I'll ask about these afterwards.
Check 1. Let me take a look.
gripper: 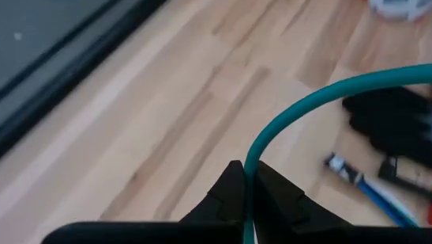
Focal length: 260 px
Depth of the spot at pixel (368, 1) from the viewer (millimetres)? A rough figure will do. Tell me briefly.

About 391 millimeters from the camera.

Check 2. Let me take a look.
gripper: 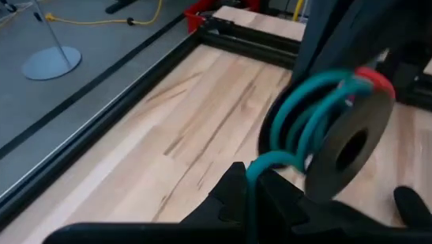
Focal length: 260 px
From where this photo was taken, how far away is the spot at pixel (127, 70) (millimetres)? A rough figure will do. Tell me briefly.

Around 1828 millimeters.

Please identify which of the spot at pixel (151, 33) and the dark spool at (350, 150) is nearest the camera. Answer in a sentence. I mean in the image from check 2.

The dark spool at (350, 150) is nearer.

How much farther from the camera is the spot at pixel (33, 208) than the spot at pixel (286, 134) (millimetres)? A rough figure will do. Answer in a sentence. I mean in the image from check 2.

The spot at pixel (33, 208) is 176 millimeters farther back.

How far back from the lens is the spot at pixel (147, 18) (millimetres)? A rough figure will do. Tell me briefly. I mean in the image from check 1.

388 millimeters or so.

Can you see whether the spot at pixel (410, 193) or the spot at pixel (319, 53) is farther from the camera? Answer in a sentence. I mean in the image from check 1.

The spot at pixel (319, 53) is further.

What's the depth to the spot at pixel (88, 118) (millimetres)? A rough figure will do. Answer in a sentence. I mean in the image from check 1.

Its depth is about 309 millimeters.

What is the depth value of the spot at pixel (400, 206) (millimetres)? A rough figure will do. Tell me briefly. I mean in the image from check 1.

Somewhere near 240 millimeters.

